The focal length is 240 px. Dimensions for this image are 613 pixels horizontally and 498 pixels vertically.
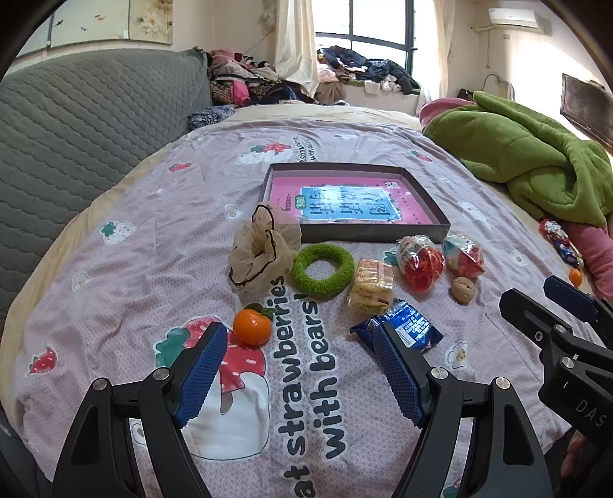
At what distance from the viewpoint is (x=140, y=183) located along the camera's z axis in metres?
0.495

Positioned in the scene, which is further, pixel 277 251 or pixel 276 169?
pixel 276 169

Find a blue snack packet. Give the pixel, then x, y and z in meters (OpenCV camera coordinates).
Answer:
[406,324], at (0.093, 0.055, 0.194)

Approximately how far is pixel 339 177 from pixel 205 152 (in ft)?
1.407

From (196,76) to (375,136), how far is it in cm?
127.1

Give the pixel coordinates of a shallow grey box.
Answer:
(374, 232)

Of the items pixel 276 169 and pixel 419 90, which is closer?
pixel 276 169

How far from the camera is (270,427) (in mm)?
157

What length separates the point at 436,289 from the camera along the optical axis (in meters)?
0.256

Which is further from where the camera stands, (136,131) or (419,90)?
(419,90)

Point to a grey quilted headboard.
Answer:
(84, 126)

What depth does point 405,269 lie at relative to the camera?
0.257 m

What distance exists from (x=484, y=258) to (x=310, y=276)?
11.00 inches

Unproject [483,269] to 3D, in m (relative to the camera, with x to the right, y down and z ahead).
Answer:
(0.227, 0.008, 0.236)

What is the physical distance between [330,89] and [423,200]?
2.495 m

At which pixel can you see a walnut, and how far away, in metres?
[464,289], 0.236 metres

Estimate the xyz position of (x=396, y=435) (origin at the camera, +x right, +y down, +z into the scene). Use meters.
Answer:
(0.075, 0.139, 0.143)

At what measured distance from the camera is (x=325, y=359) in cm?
19.7

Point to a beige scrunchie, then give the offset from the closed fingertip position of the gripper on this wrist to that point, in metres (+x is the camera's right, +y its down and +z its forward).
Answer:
[259,255], offset (-0.051, -0.044, 0.144)

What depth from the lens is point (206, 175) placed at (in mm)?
498

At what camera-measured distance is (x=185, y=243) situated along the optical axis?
319 millimetres

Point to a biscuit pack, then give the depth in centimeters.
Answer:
(372, 287), 20.2 centimeters

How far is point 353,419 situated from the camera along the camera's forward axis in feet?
0.516
